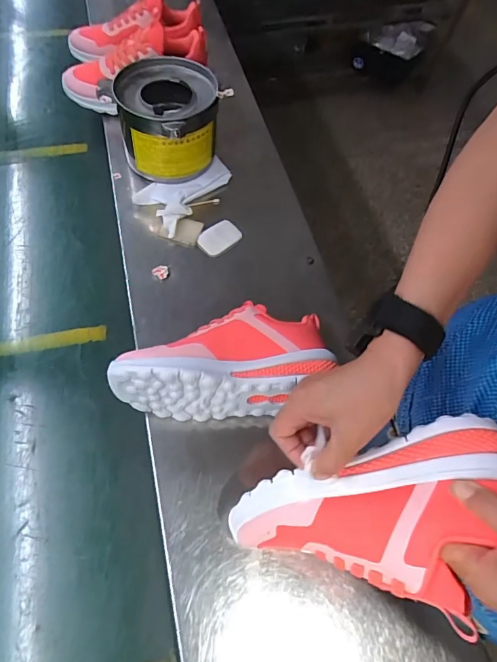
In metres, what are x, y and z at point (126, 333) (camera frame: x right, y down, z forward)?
(-0.154, 0.001, 0.521)

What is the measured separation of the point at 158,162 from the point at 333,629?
570 mm

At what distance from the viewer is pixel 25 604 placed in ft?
1.304

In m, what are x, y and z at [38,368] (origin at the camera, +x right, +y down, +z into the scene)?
(-0.253, 0.045, 0.496)

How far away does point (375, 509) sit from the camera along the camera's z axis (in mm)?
330

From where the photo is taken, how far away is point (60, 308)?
0.536 metres

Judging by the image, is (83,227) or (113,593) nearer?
(113,593)

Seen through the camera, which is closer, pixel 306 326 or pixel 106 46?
pixel 306 326

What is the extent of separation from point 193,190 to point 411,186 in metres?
1.291

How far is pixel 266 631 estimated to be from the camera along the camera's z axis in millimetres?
397

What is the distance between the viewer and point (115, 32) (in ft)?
2.171

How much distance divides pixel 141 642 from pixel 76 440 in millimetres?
202

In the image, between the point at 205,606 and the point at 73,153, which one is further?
the point at 73,153

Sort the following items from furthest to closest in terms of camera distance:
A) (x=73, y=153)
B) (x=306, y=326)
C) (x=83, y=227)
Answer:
(x=73, y=153) > (x=83, y=227) > (x=306, y=326)

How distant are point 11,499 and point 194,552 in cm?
20.0

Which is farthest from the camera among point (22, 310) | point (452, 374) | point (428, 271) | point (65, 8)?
point (65, 8)

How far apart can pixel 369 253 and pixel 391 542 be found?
1307 mm

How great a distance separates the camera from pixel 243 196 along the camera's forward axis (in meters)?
0.624

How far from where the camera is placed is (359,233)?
1541 mm

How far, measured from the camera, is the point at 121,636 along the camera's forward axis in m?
0.397

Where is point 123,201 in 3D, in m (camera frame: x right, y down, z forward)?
(-0.183, -0.190, 0.594)

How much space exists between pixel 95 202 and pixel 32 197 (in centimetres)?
9.8

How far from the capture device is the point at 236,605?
0.400m
